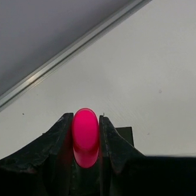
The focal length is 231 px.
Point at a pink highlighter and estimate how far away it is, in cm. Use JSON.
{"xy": [85, 137], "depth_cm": 10.7}
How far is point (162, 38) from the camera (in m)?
0.456
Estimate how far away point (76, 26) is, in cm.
45.2
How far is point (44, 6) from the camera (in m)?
0.350
